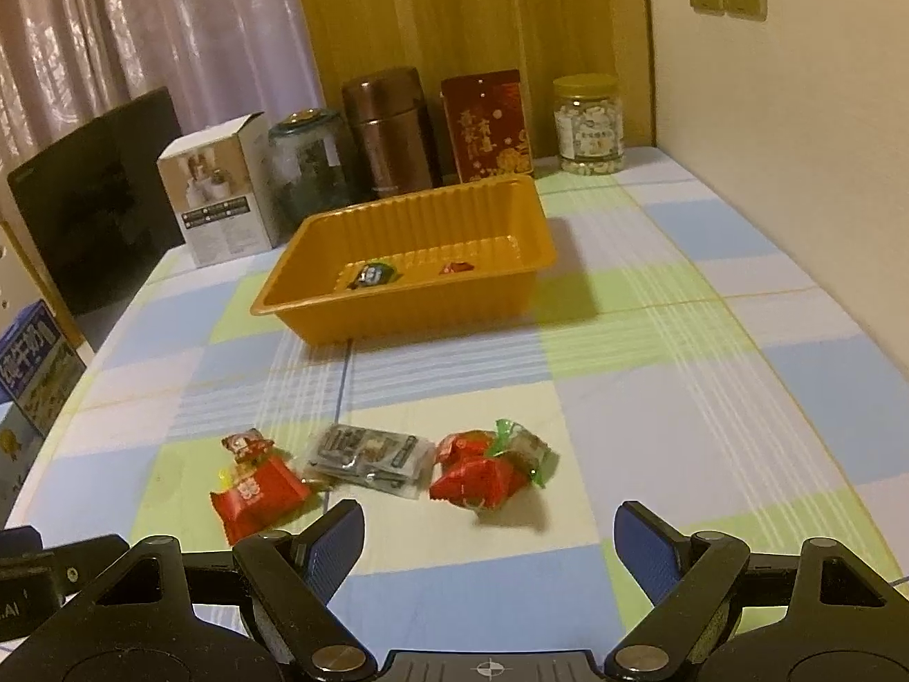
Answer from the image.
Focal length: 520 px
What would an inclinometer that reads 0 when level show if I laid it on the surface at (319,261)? 73 deg
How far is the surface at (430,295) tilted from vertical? 23 deg
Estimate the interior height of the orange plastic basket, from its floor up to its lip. 0.061 metres
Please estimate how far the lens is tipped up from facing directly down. 53 deg
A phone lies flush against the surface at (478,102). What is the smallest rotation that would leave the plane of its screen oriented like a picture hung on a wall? 1 deg
